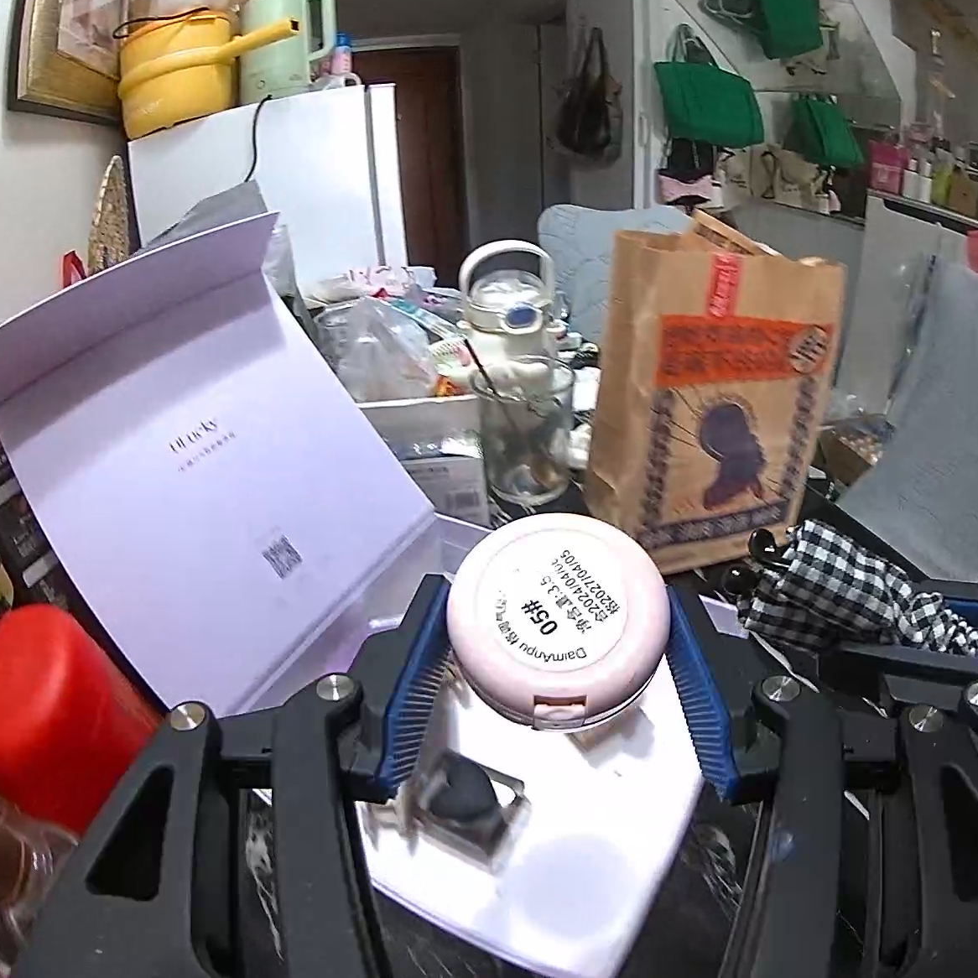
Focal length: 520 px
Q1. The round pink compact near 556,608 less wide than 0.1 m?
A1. yes

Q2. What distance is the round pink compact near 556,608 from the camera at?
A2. approx. 0.104 m

